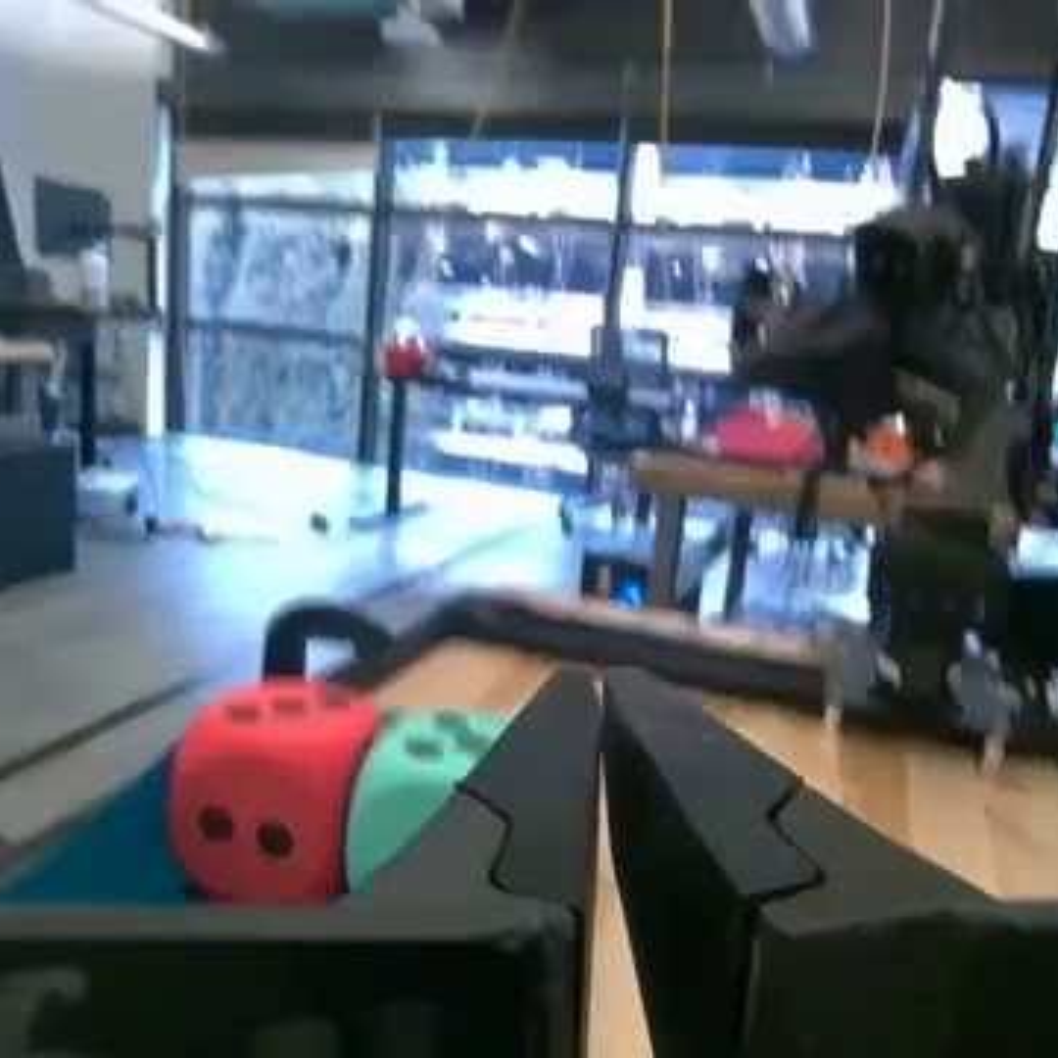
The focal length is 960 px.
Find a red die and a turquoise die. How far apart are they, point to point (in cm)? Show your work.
Red die: pixel (268, 753), depth ~ 39.5 cm
Turquoise die: pixel (433, 745), depth ~ 41.0 cm
Offset across the image ~ 6.7 cm
Depth offset = 41.0 - 39.5 = 1.5 cm
Total distance = sqrt(offset across the image**2 + depth offset**2) = sqrt(6.7**2 + 1.5**2) = 6.9 cm
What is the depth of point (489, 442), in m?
4.954
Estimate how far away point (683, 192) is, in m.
4.432
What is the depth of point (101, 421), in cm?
533.6
